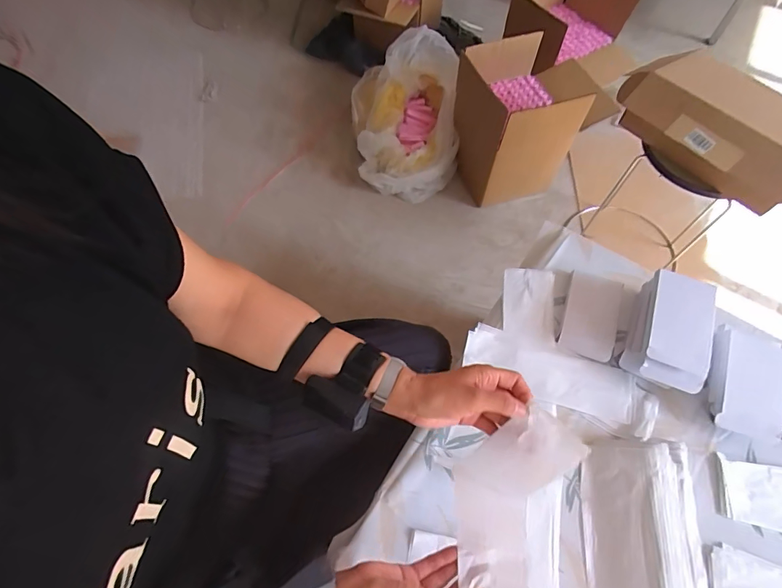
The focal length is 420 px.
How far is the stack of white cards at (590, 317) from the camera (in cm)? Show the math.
Edges: (600, 277), (584, 357)
True size ~ 14.1 cm
Size in pixels = sqrt((600 - 584)**2 + (357 - 277)**2) = 82 px
Distance from the camera = focal length * true size / size in pixels = 420 * 14.1 / 82 = 72.2 cm
